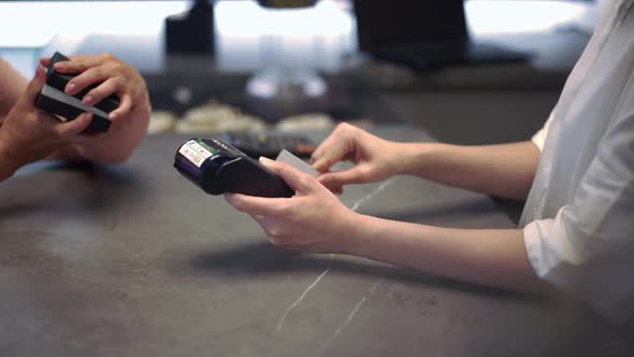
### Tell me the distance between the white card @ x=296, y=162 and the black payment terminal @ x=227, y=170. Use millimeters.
148

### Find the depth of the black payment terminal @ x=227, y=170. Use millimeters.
1111

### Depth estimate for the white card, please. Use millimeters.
1238

